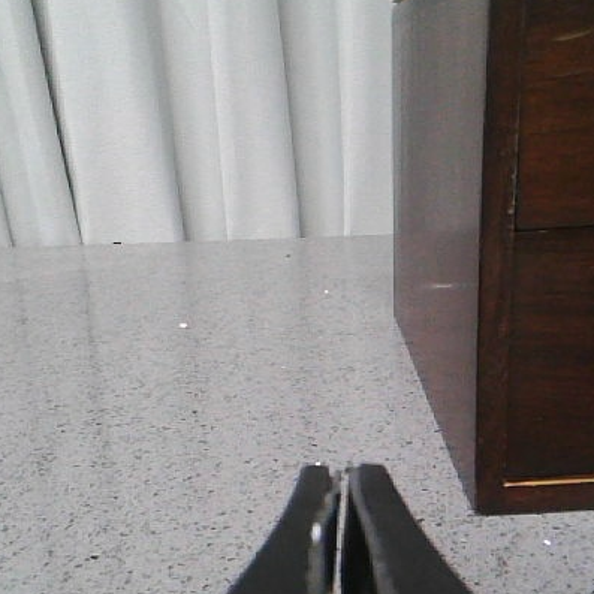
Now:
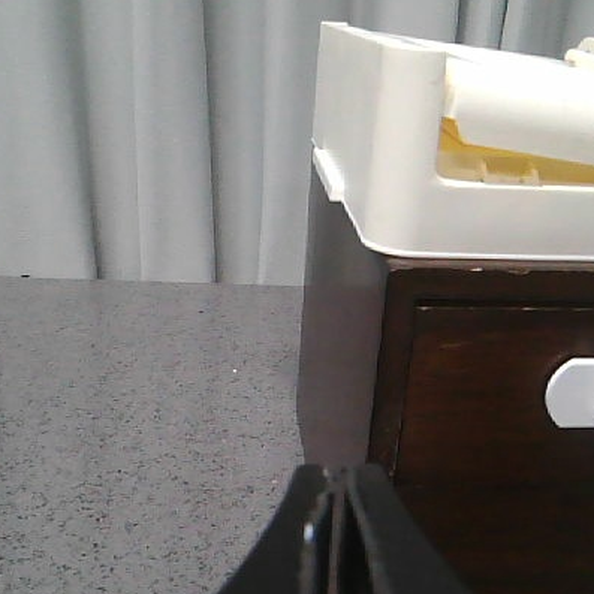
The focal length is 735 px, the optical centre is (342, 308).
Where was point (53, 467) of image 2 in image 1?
[149, 363]
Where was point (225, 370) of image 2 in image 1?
[316, 291]
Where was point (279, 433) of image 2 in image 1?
[377, 331]
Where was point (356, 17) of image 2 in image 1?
out of view
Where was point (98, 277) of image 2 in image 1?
[186, 240]
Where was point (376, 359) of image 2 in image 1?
[483, 62]
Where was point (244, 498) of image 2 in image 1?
[347, 376]
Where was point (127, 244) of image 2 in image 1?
[212, 204]
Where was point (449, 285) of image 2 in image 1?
out of view
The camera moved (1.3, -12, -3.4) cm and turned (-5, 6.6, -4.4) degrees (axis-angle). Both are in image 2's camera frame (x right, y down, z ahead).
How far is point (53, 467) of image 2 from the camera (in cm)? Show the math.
In image 1: (149, 363)
Lens distortion: small
Corrected for the turn = (149, 363) rotated by (5, -6.6, 4.4) degrees = (54, 281)
Disparity in y = 281 - 467 = -186 px
Pixels from centre = 281 - 308 = -27 px
Depth = (focal length × move down - pixels from centre × move ahead) / disparity = (735 × (-12) - (-27) × (-3.4)) / (-186) = (-8820 - 91.8) / (-186) = -8911.8 / (-186) = 47.9 cm
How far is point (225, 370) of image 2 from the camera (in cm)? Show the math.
In image 1: (316, 291)
Lens distortion: small
Corrected for the turn = (316, 291) rotated by (5, -6.6, 4.4) degrees = (234, 221)
Disparity in y = 221 - 370 = -149 px
Pixels from centre = 221 - 308 = -87 px
Depth = (focal length × move down - pixels from centre × move ahead) / disparity = (735 × (-12) - (-87) × (-3.4)) / (-149) = (-8820 - 295.8) / (-149) = -9115.8 / (-149) = 61.2 cm
